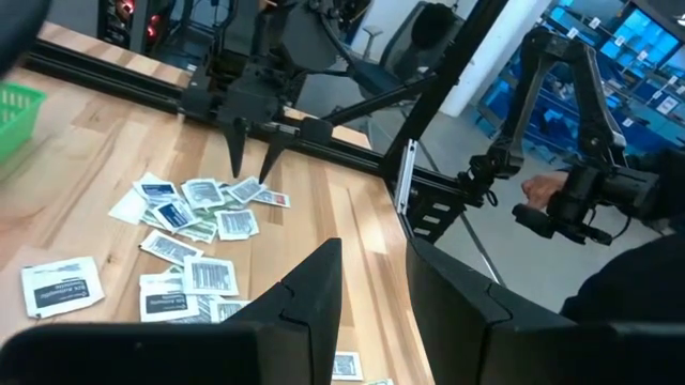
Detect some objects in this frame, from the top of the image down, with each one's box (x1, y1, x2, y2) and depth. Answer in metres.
- black office chair: [352, 1, 463, 98], 2.543 m
- white packet: [181, 179, 225, 210], 0.479 m
- white packet: [108, 188, 148, 225], 0.413 m
- white packet: [151, 200, 201, 232], 0.434 m
- white packet: [215, 210, 259, 241], 0.467 m
- white packet: [139, 230, 203, 266], 0.392 m
- white packet: [21, 257, 104, 319], 0.309 m
- white packet: [184, 257, 239, 296], 0.383 m
- white packet: [139, 272, 183, 290], 0.362 m
- white packet: [140, 283, 199, 322], 0.343 m
- white packet: [168, 295, 223, 324], 0.361 m
- white packet: [211, 298, 250, 323], 0.363 m
- white packet: [332, 352, 363, 381], 0.381 m

